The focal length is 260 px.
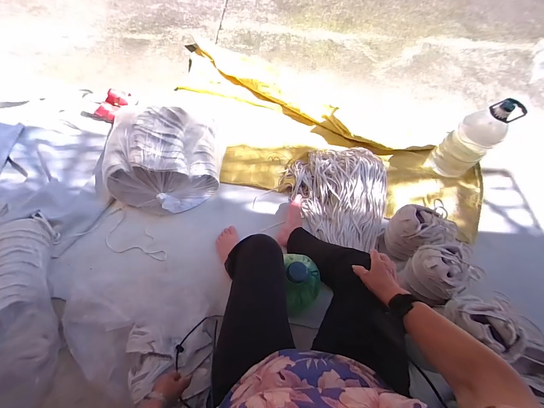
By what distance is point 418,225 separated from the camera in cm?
80.8

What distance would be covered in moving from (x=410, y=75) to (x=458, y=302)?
5.042 ft

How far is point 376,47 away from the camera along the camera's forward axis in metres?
1.743

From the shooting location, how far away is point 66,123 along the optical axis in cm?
117.0

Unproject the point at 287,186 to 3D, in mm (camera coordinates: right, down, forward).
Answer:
(62, -73, 1082)

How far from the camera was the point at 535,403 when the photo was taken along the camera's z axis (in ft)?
1.019

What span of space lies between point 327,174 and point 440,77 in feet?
3.999

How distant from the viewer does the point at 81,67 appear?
141.0 cm

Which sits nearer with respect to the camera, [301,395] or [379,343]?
[301,395]

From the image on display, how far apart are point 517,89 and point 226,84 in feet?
6.358

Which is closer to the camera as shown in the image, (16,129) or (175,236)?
(175,236)

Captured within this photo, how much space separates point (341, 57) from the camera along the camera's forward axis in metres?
1.654

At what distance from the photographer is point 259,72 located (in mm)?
1399

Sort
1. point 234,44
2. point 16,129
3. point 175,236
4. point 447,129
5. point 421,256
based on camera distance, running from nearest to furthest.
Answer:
point 421,256, point 175,236, point 16,129, point 447,129, point 234,44

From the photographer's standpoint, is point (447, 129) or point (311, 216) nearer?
point (311, 216)

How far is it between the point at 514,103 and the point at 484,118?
4.08 inches

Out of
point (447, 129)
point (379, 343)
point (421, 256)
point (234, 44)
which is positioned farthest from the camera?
point (234, 44)

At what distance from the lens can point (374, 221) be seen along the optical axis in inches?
41.15

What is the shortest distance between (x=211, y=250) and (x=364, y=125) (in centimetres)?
107.4

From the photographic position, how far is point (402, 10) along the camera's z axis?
6.732 feet

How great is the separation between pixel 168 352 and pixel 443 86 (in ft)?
6.633

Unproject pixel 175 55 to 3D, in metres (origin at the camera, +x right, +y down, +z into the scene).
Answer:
(-0.578, -0.885, 1.504)

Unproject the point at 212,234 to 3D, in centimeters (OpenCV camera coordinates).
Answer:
(-23.9, 12.2, 102.5)
